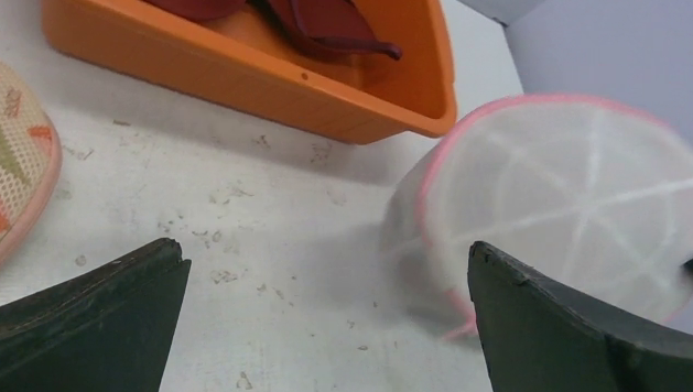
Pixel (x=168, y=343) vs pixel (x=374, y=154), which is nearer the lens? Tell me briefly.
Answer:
It's pixel (x=168, y=343).
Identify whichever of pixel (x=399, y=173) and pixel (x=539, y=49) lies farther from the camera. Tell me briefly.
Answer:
Pixel (x=539, y=49) is the more distant one.
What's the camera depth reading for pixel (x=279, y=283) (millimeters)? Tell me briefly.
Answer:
Roughly 397mm.
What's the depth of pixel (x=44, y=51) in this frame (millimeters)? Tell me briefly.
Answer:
It's 337mm away.
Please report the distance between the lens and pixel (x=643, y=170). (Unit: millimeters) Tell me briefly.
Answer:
Depth: 259mm.
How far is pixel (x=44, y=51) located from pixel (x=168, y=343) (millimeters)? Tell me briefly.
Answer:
Around 301mm, point to point.
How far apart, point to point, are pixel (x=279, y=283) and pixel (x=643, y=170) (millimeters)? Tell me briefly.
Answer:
Approximately 272mm.
